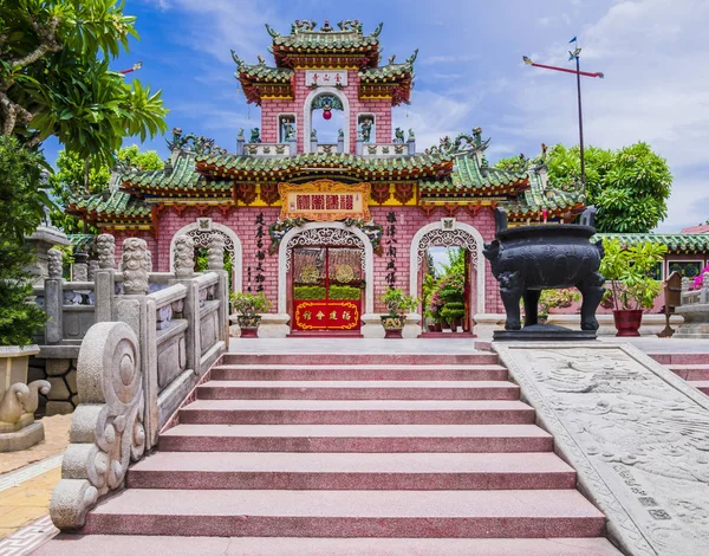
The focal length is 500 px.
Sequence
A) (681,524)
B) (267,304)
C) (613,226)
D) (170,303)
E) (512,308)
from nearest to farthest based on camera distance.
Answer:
(681,524) < (170,303) < (512,308) < (267,304) < (613,226)

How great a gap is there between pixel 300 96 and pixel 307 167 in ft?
10.0

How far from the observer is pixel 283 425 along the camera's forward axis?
4.29m

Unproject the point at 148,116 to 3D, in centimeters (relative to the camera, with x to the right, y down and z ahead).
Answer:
(-284, -223, 696)

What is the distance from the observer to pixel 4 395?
5.11 m

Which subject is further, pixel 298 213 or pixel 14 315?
pixel 298 213

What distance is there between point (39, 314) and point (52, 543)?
10.9ft

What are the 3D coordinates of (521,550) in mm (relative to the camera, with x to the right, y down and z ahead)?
(965, 1572, 2912)

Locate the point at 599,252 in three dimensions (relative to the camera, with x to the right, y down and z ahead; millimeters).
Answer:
(2838, -294, 5840)

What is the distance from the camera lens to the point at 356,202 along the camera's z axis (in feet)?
42.6

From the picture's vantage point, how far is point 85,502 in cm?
307

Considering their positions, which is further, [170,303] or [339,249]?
[339,249]

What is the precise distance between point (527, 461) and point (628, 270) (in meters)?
9.77

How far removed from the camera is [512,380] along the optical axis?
4.96 meters

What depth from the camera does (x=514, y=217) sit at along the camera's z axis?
12828mm

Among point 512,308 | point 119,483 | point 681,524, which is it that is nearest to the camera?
point 681,524

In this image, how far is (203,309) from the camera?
5.28 m

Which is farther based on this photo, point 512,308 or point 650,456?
point 512,308

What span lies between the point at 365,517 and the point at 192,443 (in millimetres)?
1618

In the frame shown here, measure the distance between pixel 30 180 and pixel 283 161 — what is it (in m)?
7.30

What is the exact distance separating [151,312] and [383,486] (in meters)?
2.18

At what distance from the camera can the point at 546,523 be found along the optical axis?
3088mm

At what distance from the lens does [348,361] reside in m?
5.48
